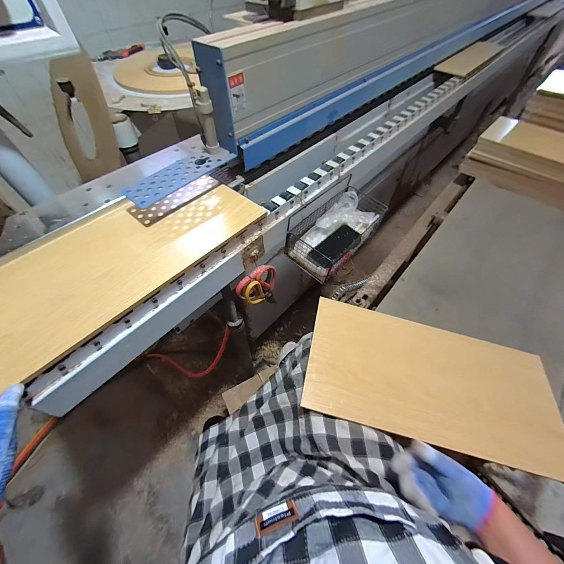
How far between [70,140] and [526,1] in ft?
8.433

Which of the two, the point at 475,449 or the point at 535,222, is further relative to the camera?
the point at 535,222

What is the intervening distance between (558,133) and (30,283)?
67.96 inches

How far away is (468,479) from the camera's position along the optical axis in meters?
0.376

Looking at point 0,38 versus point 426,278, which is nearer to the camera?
point 0,38

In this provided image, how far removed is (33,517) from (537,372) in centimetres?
159.0

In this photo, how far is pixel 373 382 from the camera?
19.81 inches

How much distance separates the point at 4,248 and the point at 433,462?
769mm

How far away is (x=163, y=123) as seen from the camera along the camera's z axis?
887 mm

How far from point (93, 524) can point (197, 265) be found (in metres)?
1.096

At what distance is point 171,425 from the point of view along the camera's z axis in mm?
1125

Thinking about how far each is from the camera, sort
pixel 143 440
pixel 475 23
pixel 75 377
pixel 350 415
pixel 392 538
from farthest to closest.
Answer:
pixel 475 23, pixel 143 440, pixel 350 415, pixel 75 377, pixel 392 538

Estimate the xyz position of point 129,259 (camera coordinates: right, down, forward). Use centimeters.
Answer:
(-27.2, -4.0, 47.3)

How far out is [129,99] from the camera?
0.904 m

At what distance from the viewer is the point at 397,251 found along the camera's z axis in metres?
0.897

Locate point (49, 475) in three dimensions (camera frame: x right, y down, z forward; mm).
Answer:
(-877, 732, 1002)

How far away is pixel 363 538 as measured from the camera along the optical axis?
22.7 cm

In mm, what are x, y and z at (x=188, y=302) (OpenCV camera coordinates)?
(-186, 41, 529)

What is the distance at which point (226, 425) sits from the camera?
65.4cm

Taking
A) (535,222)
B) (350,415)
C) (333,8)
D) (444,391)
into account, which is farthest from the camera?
(535,222)

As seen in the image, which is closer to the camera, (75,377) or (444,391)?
(75,377)

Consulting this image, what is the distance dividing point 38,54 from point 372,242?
1849 mm

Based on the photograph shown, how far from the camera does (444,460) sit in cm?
38.0
